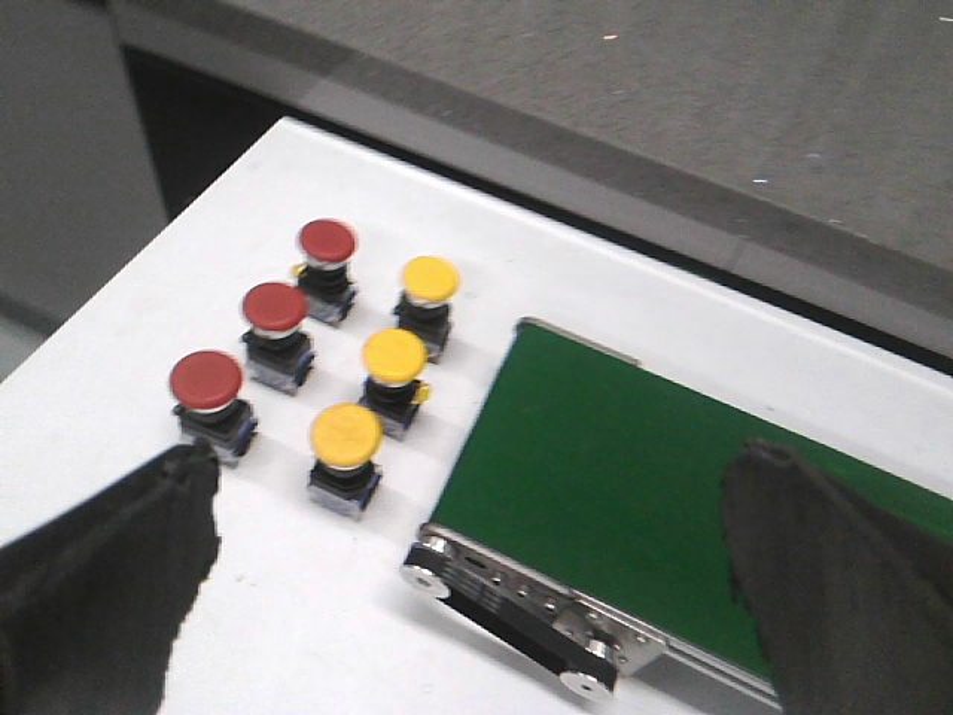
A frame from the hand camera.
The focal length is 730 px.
**Which side of the red button seen at <206, 376>, right or left from the camera's view, is nearer to the green conveyor belt seen at <587, 475> for a hand to reach in?**
Right.

**If a robot asked for the item further right, in the camera's view, chose wrongly, which did it take, the red button seen at <206, 376> or the green conveyor belt seen at <587, 475>?**
The red button.

